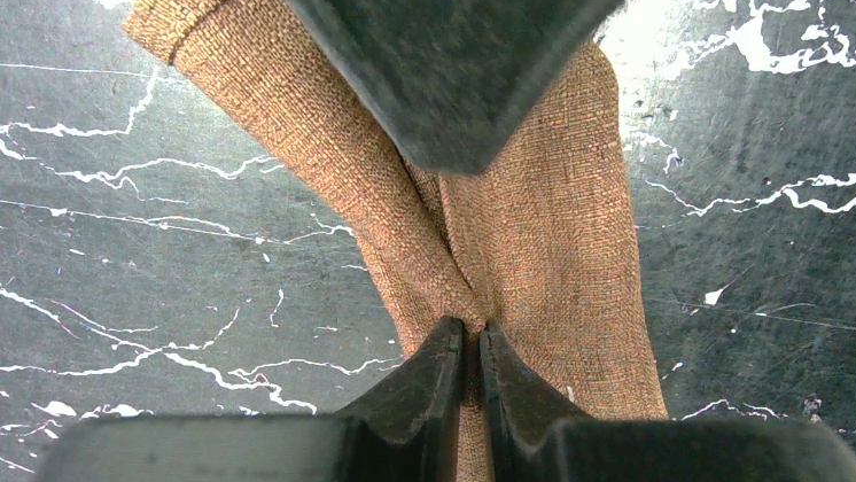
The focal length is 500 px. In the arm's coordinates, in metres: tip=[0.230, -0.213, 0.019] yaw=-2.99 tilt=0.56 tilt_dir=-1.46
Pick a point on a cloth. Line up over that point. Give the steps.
Cloth: pixel (505, 246)
Where the gripper would land: (469, 316)
Error right in the image ≈ 0.009 m
Error up in the image ≈ 0.028 m
Image right, in the arm's axes = (cos(yaw), sin(yaw)) = (cos(-2.99), sin(-2.99)) = (-0.989, -0.151)
Image up, in the arm's axes = (-sin(yaw), cos(yaw)) = (0.151, -0.989)
Move = error right * image right + error up * image up = 0.009 * (-0.989, -0.151) + 0.028 * (0.151, -0.989) = (-0.005, -0.029) m
Goal = tip + move = (0.230, -0.213) + (-0.005, -0.029) = (0.225, -0.242) m
Length of the move = sqrt((-0.005)^2 + (-0.029)^2) = 0.029 m
Lined up before the move (within 0.02 m)? 0.029 >= 0.02, so no
